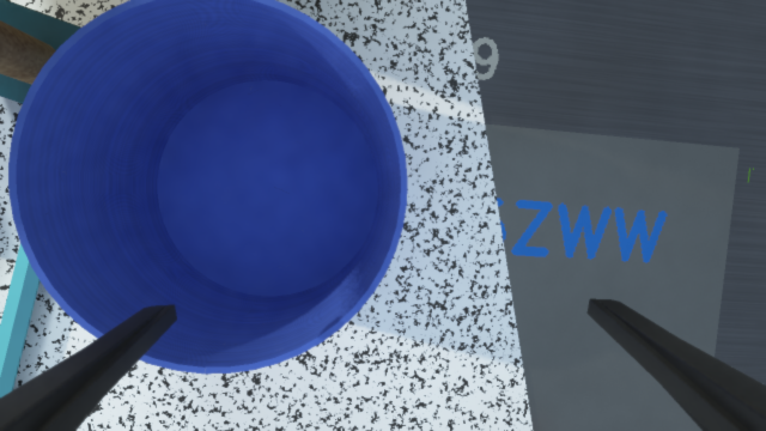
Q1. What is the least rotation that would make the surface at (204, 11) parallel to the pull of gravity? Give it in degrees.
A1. 1

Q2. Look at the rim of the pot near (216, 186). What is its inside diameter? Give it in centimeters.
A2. 11

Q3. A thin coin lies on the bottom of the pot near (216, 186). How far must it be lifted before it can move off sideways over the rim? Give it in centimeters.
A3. 7

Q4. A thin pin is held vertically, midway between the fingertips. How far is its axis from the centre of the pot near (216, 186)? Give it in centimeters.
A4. 6

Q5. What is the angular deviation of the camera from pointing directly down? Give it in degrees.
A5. 6

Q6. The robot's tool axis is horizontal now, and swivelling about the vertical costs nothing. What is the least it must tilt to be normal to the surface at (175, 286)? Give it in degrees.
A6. 3

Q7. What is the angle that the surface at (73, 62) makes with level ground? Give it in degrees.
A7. 89

